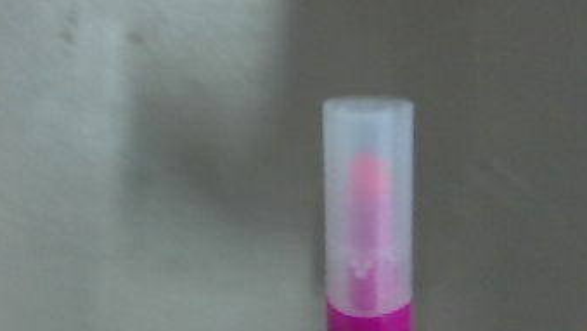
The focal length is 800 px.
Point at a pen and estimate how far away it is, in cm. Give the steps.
Location: (366, 130)
Edges: (328, 305), (409, 305)
Size in the image = 409 − 328 = 81 px
Real size ≈ 1.5 cm
Distance from the camera = focal length × real size / size in the image = 800 × 1.5 / 81 = 14.8 cm
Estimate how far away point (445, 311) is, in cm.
21.5
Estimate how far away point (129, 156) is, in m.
0.20
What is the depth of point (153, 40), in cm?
19.5
